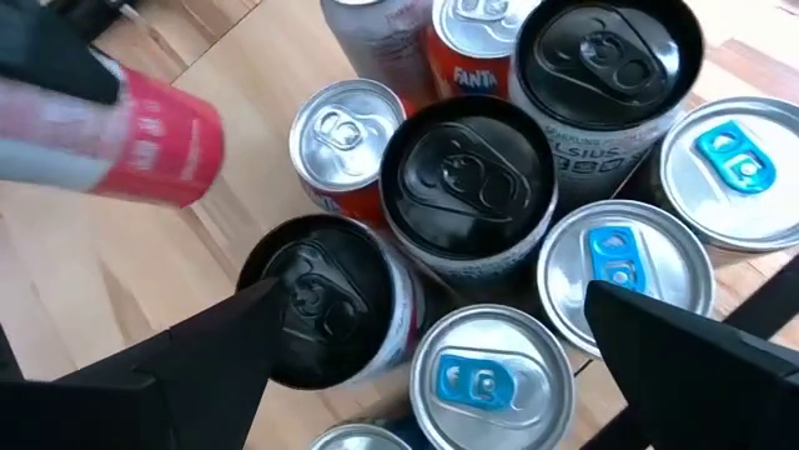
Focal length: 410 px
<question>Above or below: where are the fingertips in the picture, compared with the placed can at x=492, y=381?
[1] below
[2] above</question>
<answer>2</answer>
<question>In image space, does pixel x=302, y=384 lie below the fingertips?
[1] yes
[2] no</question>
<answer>1</answer>
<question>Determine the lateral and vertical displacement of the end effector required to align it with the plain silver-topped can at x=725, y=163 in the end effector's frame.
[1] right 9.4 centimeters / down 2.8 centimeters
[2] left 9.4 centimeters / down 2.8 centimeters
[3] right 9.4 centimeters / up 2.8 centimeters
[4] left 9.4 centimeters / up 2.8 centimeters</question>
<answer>3</answer>
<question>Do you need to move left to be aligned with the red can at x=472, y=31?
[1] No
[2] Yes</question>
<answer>1</answer>
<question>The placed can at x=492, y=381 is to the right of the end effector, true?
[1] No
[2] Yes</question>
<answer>2</answer>
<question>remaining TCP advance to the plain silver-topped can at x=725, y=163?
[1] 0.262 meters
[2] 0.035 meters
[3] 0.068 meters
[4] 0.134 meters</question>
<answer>2</answer>
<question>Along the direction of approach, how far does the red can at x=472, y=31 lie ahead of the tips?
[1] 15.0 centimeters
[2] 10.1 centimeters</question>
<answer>2</answer>
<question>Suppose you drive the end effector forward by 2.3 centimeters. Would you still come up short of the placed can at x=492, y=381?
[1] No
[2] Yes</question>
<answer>1</answer>
